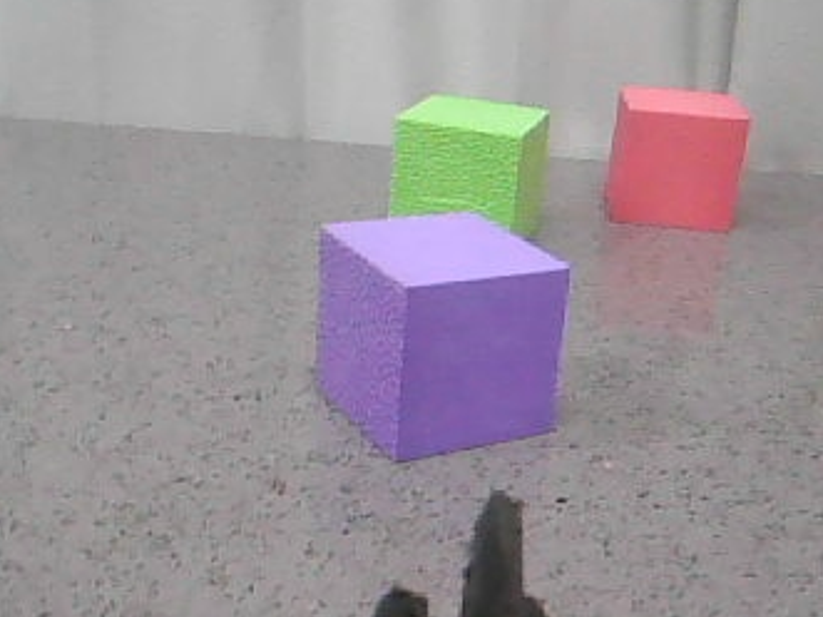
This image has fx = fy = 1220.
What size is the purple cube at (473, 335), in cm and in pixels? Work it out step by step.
Physical size ~ 8.1 cm
Edges: (319, 335), (560, 335)
Apparent size = 560 - 319 = 241 px
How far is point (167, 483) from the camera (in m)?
0.36
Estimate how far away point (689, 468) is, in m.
0.39
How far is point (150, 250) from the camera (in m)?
0.54
